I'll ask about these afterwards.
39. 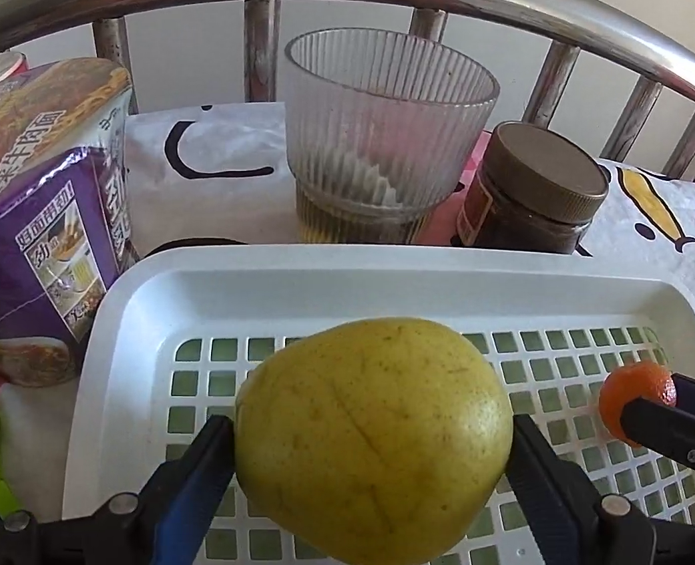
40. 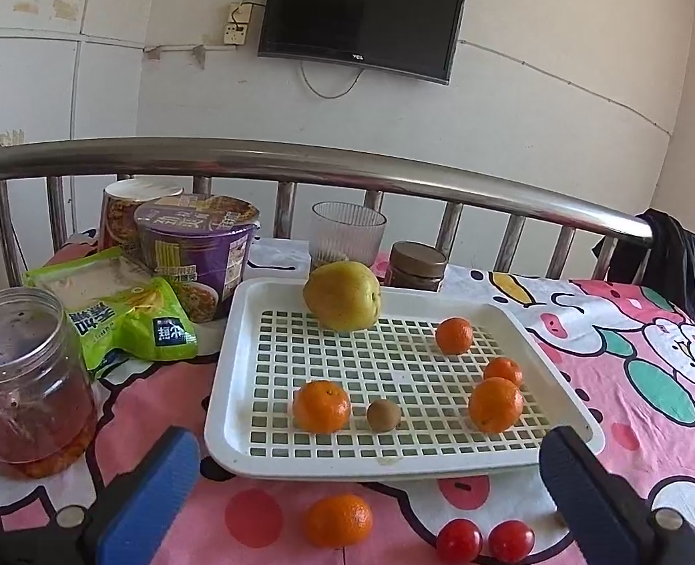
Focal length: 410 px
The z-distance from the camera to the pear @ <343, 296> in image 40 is 38 cm.
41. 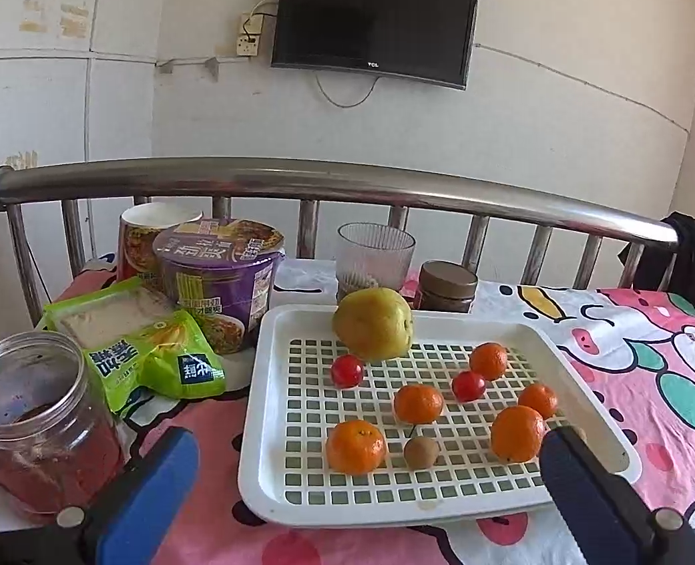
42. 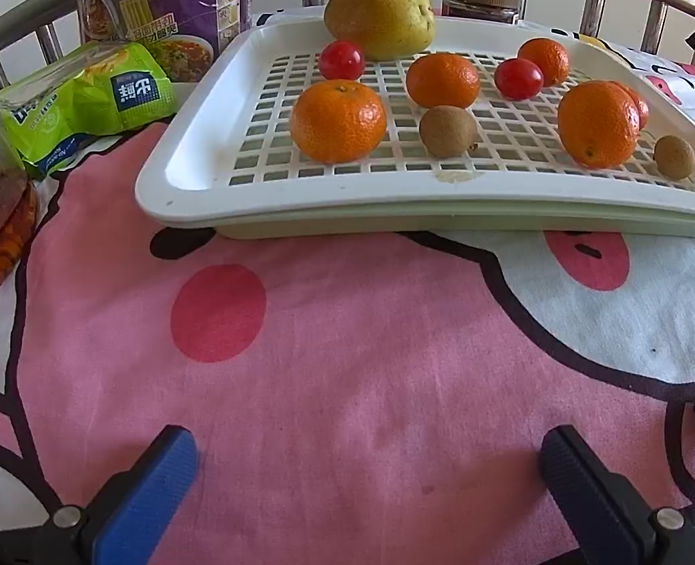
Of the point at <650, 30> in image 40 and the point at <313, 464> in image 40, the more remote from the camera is the point at <650, 30> in image 40.
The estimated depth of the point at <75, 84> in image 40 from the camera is 91 cm.
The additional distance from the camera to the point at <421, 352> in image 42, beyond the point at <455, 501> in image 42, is 3 cm.
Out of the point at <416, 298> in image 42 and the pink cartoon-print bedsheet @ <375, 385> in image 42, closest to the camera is the pink cartoon-print bedsheet @ <375, 385> in image 42.
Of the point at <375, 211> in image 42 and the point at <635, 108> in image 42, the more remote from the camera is the point at <635, 108> in image 42.
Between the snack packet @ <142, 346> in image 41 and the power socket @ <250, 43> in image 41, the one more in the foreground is the snack packet.
